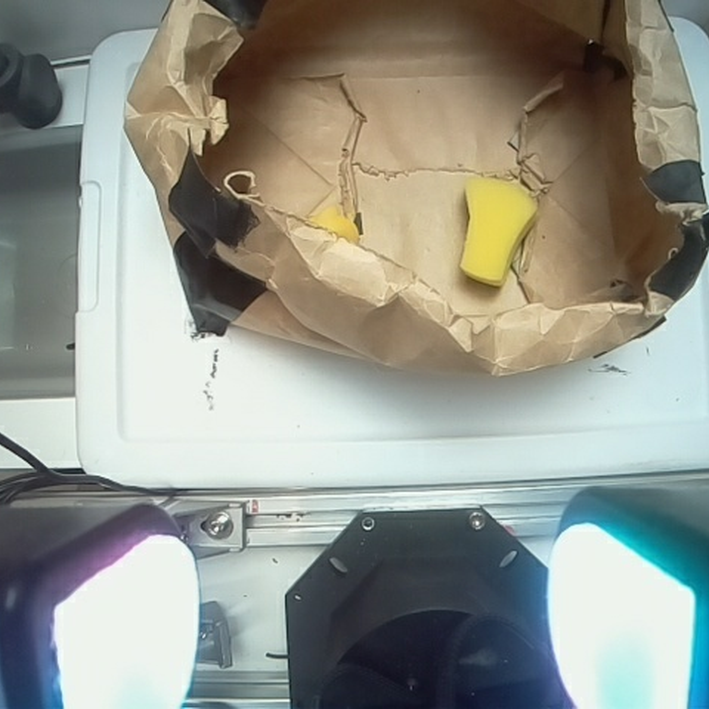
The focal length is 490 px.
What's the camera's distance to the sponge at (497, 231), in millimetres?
269 mm

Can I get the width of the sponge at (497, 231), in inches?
1.3 in

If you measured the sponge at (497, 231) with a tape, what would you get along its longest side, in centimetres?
5.9 cm

